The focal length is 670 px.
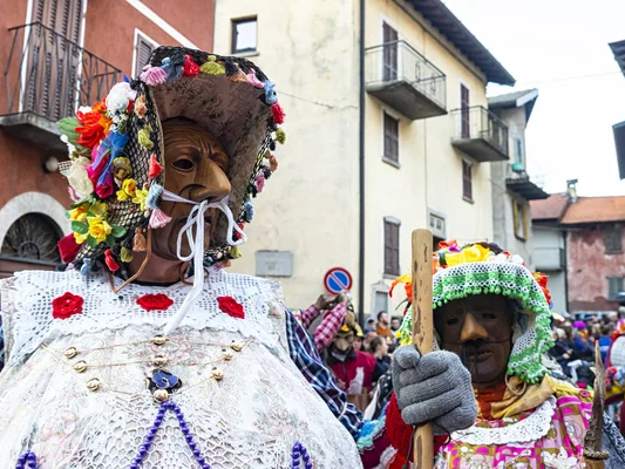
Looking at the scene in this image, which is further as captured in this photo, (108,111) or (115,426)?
(108,111)

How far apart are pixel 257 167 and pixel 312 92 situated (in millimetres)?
12610

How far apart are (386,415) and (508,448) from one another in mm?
697

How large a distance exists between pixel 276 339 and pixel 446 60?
1777cm

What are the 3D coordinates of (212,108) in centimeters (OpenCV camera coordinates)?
(-33, -42, 221)

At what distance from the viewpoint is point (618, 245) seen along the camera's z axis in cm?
3634

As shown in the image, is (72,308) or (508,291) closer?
(72,308)

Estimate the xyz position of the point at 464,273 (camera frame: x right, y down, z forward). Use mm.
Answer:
(663, 171, 2920)

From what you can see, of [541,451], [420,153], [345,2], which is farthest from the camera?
[420,153]

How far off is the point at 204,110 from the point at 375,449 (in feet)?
4.43

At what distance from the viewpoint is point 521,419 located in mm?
2822

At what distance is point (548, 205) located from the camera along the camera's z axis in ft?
124

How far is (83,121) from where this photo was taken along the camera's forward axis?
2184mm

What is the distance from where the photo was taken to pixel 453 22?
17761 mm

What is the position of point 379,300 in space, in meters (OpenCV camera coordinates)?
(1.43, 1.42, 14.34)

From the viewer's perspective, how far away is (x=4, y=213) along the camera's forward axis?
307 inches

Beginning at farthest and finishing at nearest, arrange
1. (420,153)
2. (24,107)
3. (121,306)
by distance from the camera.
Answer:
(420,153) > (24,107) > (121,306)

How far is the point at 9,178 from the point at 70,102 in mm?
1452

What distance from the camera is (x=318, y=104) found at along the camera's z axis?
14441 millimetres

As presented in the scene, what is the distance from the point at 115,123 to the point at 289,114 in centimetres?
1282

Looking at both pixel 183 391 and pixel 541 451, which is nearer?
pixel 183 391

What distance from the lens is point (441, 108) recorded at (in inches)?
632

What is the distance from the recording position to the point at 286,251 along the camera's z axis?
1419 cm
